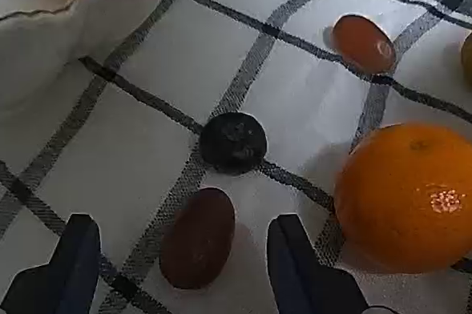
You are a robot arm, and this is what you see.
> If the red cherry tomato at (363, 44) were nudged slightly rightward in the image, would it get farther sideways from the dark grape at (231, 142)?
yes
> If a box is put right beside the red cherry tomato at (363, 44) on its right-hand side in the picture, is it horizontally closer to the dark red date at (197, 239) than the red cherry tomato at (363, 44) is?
no
